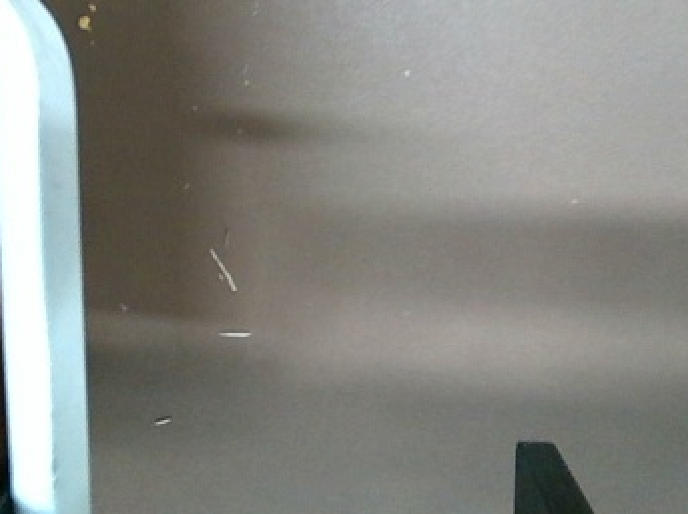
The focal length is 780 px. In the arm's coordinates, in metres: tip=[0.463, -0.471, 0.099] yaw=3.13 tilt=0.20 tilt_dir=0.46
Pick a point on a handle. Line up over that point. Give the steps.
Handle: at (38, 281)
Going straight down, the gripper lands at: (365, 293)
Gap right in the picture ≈ -0.027 m
Gap up in the picture ≈ 0.053 m
Picture right, in the arm's axes = (cos(yaw), sin(yaw)) = (cos(3.13), sin(3.13)) = (-1.000, 0.012)
Picture up, in the arm's axes = (-sin(yaw), cos(yaw)) = (-0.012, -1.000)
Move = gap right · picture right + gap up · picture up = -0.027 · (-1.000, 0.012) + 0.053 · (-0.012, -1.000) = (0.026, -0.053) m
Goal = tip + move = (0.463, -0.471) + (0.026, -0.053) = (0.489, -0.524) m
Length of the move = √(0.026² + (-0.053)²) = 0.059 m
Already lined up (within 0.02 m)? 0.059 ≥ 0.02, so no
